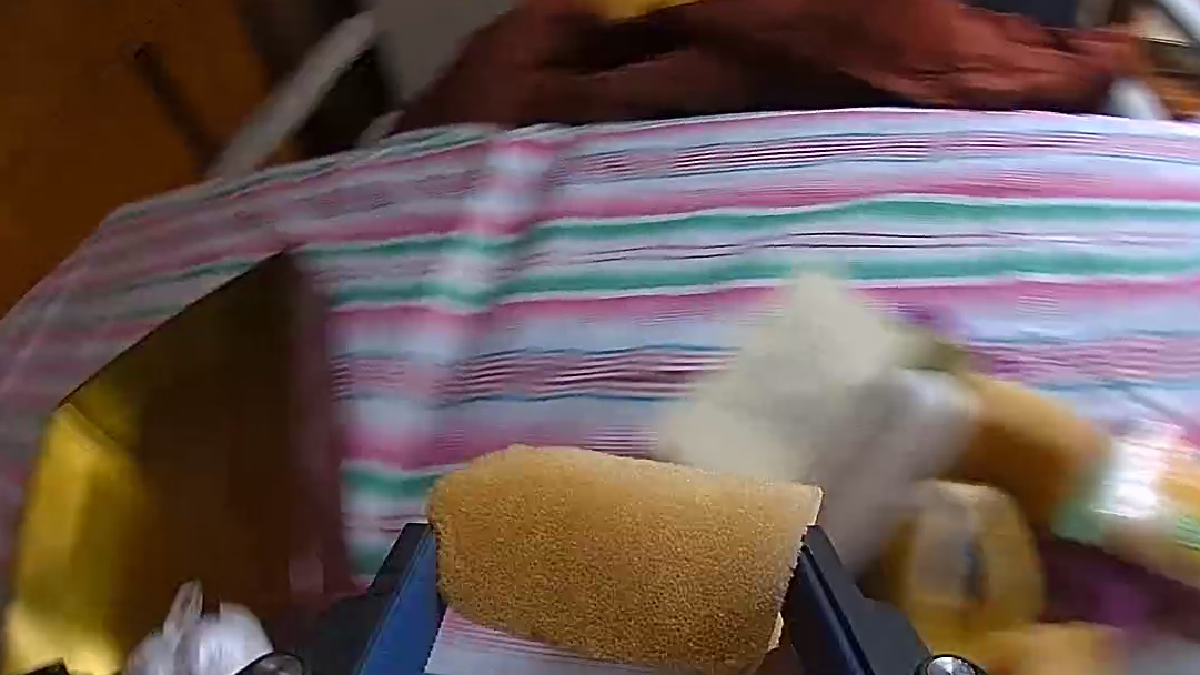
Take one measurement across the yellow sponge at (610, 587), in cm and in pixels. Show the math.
Actual size ≈ 4.0 cm
Edge pixels: (598, 660), (632, 457)
Size in pixels = √((632 - 598)² + (660 - 457)²) = 206 px
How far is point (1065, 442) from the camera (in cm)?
19.5
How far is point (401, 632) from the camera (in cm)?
9.4
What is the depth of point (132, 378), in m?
0.442
